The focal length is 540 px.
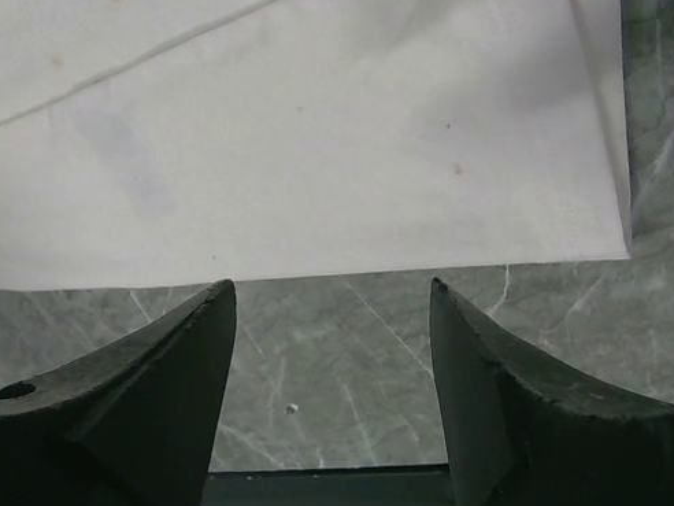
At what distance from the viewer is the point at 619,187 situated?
18.3 centimetres

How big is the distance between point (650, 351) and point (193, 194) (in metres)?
0.217

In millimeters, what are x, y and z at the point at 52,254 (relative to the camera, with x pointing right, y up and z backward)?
(-178, -1, -340)

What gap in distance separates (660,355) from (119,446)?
0.228m

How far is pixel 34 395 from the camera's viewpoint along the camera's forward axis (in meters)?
0.073

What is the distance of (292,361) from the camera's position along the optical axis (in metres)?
0.328

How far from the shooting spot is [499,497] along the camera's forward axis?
0.078 meters

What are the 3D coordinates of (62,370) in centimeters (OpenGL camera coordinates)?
(-4.4, -1.9, -8.8)

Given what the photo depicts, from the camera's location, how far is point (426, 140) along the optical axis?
19.7cm

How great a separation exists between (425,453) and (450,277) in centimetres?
15.9

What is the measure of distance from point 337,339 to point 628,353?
0.142 meters

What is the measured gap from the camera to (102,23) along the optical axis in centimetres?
21.1

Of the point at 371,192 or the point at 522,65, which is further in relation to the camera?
the point at 371,192

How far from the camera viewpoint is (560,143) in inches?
7.08

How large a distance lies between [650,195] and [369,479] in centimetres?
29.5

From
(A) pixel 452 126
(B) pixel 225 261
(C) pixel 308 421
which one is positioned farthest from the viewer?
(C) pixel 308 421

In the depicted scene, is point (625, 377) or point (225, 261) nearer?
point (625, 377)

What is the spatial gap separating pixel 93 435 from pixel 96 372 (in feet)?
0.056

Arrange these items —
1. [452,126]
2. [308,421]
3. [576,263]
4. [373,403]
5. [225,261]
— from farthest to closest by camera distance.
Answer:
[308,421]
[373,403]
[225,261]
[576,263]
[452,126]

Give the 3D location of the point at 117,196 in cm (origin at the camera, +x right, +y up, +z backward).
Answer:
(-11.4, 2.9, -28.0)

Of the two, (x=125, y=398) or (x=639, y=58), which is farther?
(x=639, y=58)

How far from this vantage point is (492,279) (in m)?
0.231

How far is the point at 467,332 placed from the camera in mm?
102
